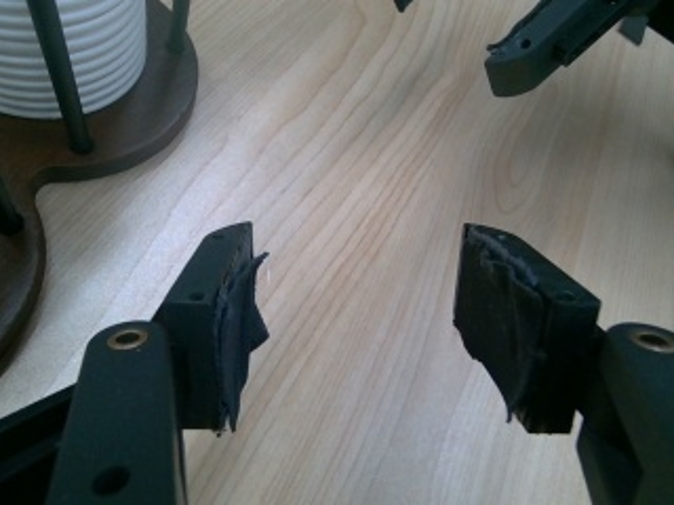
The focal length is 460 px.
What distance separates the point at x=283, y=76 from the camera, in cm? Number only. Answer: 22.4
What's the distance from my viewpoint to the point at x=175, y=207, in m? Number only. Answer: 0.176
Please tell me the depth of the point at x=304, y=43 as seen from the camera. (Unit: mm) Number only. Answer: 240
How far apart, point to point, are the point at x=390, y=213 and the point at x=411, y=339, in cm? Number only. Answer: 5.9
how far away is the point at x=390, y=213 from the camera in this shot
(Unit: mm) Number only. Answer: 212
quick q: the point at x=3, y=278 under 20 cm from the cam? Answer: yep
